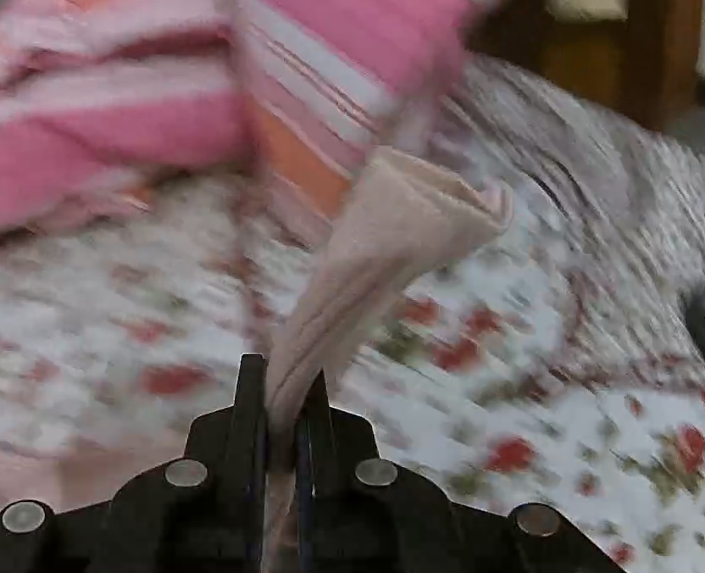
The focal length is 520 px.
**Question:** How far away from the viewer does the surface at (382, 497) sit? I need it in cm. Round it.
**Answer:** 7

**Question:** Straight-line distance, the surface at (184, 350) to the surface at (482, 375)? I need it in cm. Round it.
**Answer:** 16

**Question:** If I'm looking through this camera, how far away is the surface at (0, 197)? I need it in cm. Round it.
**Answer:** 32

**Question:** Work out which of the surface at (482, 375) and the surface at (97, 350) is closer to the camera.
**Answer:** surface at (482, 375)

